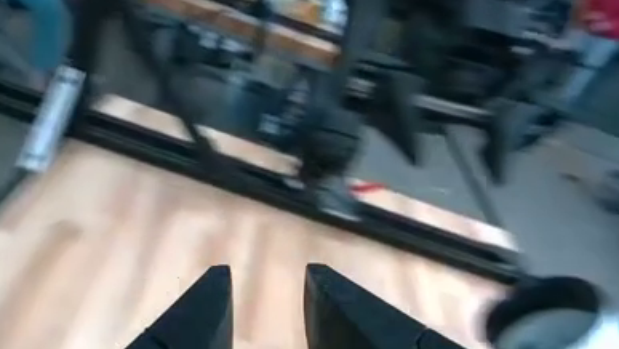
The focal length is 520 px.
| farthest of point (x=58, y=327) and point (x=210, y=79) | Point (x=210, y=79) |
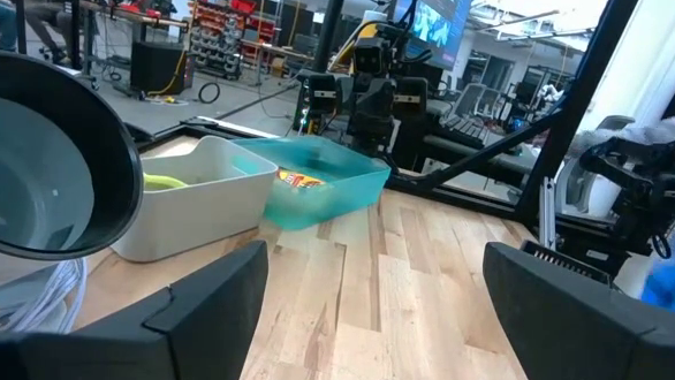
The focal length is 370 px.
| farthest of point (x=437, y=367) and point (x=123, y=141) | Point (x=437, y=367) |
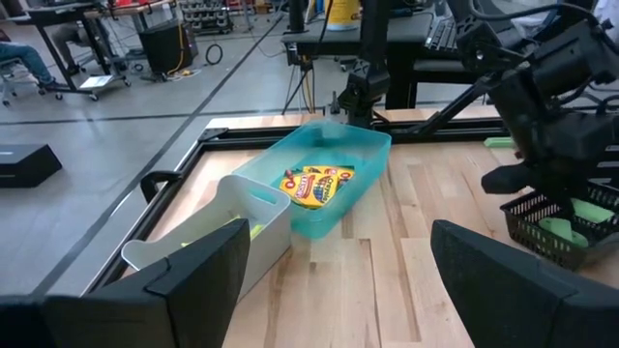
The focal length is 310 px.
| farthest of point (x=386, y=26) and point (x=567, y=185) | Point (x=386, y=26) |
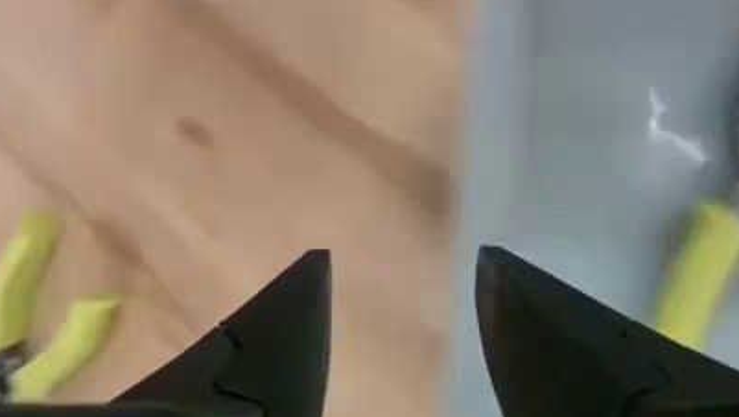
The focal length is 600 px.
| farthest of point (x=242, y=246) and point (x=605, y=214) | Point (x=242, y=246) |
